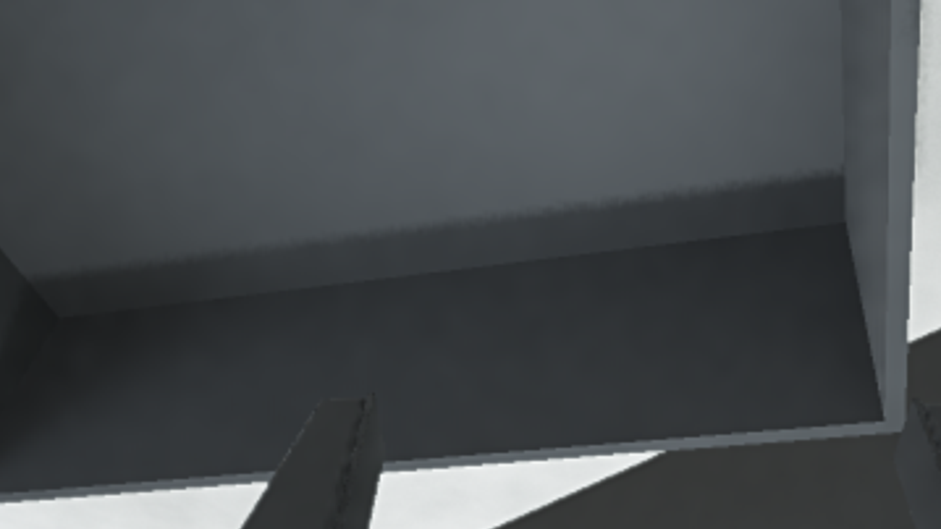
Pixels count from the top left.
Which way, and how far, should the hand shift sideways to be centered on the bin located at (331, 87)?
left 3.2 inches
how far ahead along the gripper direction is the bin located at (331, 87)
approximately 6.3 inches
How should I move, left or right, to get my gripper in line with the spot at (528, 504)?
left
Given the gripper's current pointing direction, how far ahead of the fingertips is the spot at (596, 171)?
approximately 6.2 inches
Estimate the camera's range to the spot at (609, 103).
approximately 10.9 inches
